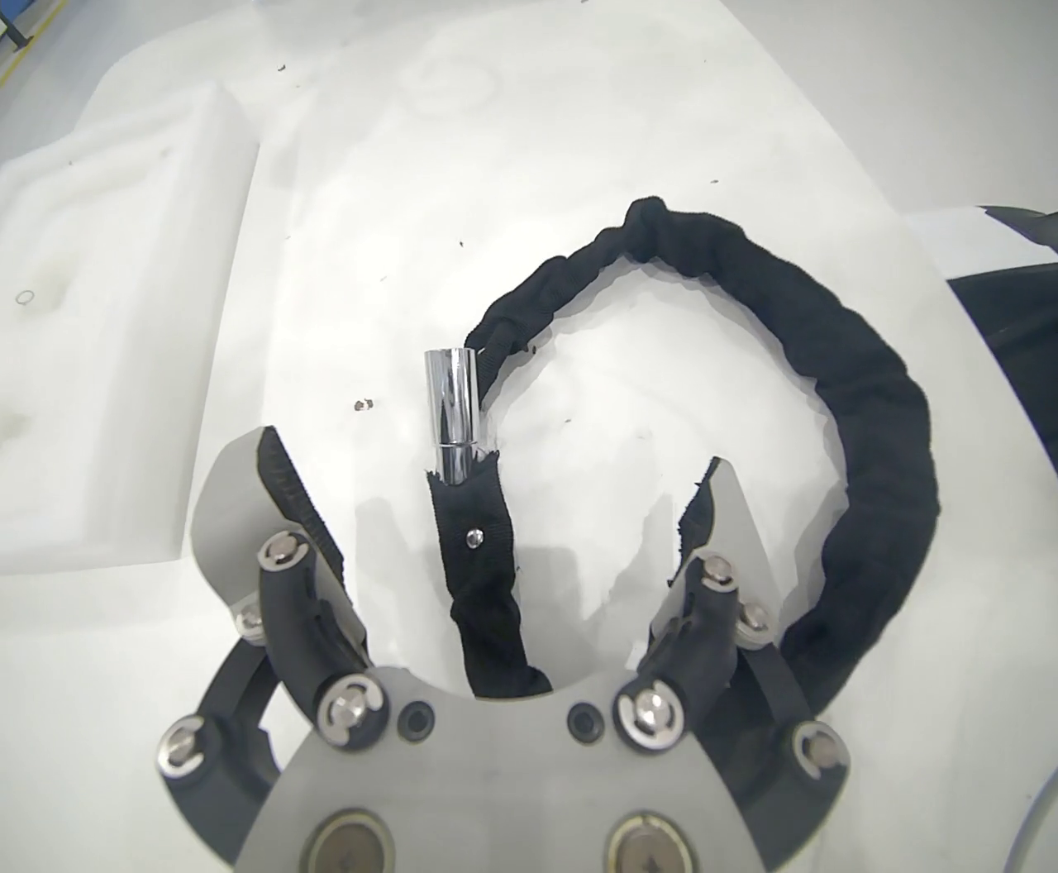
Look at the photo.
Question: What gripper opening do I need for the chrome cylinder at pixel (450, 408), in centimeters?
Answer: It measures about 1.8 centimeters.

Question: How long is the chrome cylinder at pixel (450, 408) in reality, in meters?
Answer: About 0.049 meters.

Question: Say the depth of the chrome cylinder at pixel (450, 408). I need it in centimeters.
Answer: Approximately 14.3 centimeters.

